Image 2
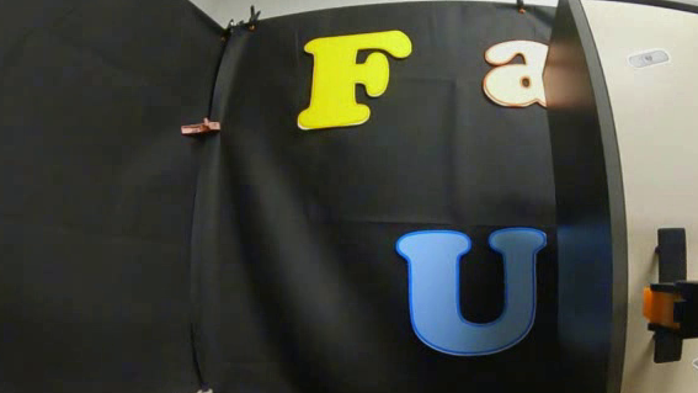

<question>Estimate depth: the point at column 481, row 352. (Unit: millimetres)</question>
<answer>730 millimetres</answer>
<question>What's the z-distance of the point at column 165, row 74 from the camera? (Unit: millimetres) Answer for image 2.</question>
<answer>837 millimetres</answer>
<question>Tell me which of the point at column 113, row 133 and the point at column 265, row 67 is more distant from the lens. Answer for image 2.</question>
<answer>the point at column 265, row 67</answer>
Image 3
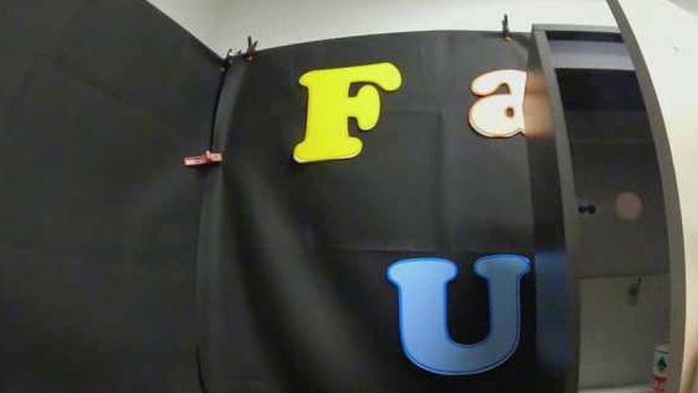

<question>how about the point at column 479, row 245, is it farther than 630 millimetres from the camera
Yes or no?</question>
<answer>yes</answer>
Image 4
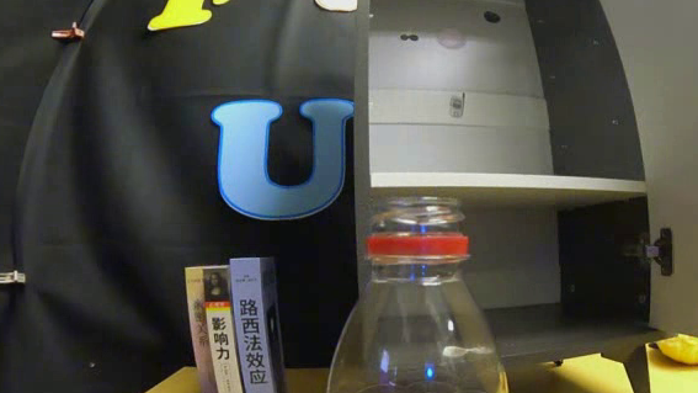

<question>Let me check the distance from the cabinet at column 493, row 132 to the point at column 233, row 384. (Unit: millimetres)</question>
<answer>622 millimetres</answer>
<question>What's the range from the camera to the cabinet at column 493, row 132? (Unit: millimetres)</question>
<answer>681 millimetres</answer>
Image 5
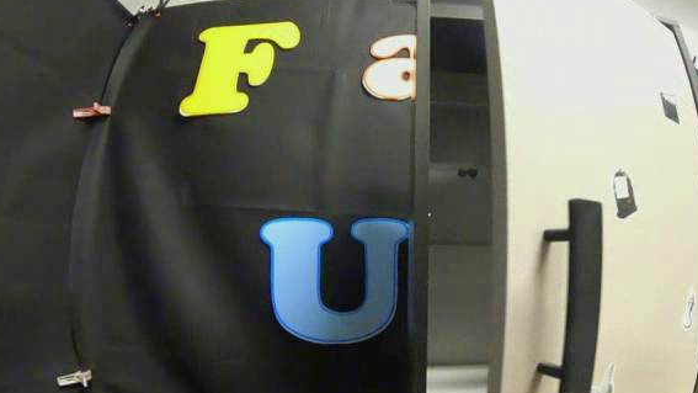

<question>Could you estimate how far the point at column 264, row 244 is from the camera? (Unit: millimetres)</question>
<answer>844 millimetres</answer>
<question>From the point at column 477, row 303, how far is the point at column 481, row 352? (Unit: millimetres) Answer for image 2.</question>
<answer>123 millimetres</answer>
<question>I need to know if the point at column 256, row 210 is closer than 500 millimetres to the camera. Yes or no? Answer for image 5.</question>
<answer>no</answer>
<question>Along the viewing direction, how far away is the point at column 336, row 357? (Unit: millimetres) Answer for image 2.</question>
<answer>810 millimetres</answer>
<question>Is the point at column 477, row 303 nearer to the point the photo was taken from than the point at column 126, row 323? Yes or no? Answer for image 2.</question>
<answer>no</answer>
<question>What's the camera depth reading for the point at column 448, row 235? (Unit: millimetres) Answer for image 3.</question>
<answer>872 millimetres</answer>
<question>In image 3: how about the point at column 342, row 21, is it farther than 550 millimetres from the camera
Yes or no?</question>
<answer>yes</answer>
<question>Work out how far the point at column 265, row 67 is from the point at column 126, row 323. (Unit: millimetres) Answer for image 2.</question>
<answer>785 millimetres</answer>
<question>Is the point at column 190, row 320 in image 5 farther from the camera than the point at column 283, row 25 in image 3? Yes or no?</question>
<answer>no</answer>
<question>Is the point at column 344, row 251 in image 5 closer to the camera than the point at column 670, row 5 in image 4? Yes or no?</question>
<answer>no</answer>
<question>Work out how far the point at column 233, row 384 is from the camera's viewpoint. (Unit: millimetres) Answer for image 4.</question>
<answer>404 millimetres</answer>
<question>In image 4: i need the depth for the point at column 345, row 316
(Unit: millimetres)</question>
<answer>772 millimetres</answer>
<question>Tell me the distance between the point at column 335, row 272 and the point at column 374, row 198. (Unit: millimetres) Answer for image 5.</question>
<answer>201 millimetres</answer>
